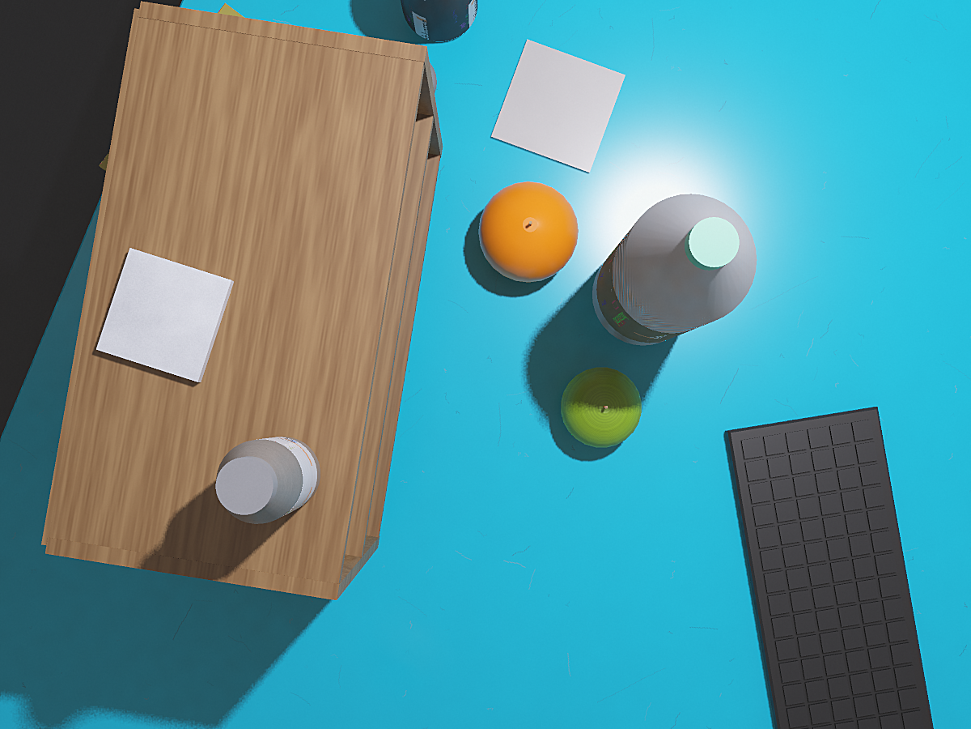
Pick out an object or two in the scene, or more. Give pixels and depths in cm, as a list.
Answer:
- bottle [675,270]: 72.4 cm

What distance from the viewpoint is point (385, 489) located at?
3.222 feet

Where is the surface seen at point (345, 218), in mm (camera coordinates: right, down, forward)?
(-88, -92, 725)

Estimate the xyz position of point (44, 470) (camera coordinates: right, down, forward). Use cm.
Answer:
(-38.0, 9.1, 99.3)

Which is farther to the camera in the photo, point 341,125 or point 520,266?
point 520,266

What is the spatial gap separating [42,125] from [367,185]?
3.066 ft

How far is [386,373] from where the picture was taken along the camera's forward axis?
0.853 metres

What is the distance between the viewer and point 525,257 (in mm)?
930

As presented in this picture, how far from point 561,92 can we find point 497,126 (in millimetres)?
64

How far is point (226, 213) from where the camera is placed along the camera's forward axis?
72.5 centimetres

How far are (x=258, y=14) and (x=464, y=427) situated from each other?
403 mm

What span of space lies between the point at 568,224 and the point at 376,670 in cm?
41.1

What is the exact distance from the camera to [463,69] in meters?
1.007

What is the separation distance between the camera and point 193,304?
71.5cm

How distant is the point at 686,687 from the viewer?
98.5cm

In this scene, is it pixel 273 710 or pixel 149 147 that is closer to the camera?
pixel 149 147

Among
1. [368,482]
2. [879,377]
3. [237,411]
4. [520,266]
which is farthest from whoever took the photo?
[879,377]

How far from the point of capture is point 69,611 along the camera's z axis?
3.241ft
